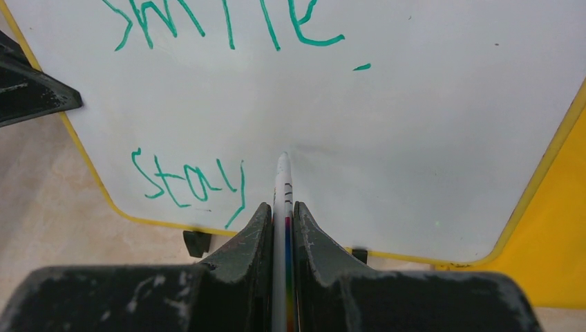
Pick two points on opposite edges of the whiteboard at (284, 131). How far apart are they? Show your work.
Actual span: about 34.9 cm
Endpoints: (75, 131), (555, 131)
Apparent span = 555 - 75 = 480 px
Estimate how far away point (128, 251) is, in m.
0.321
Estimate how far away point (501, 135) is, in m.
0.180
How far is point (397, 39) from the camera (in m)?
0.162
